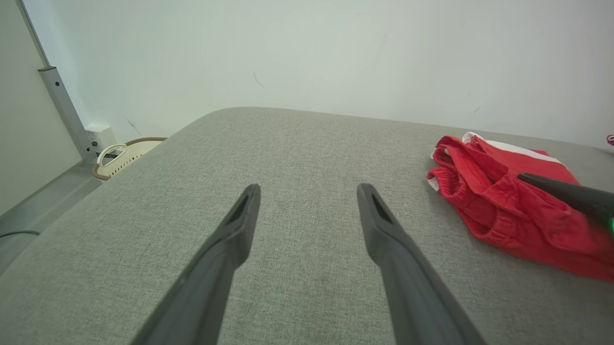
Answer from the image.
How far apart, point to point, are point 181,16 and point 298,248 in centimetres?
63.8
How far from the camera would you say point 68,285 is in centimetres?
18.0
From where the camera stands, is point 181,16 or point 349,248 closer?
point 349,248
How far does point 320,38 lie from the point of view of this shot in centimetres?
53.8
what's the gap in depth from point 298,248 to point 154,66
In centimetres, please.
43.0
How far does the camera sit from point 133,231 in centimetres?
21.9
how far is it point 133,231 to point 320,38
In centimetres, please.
51.4
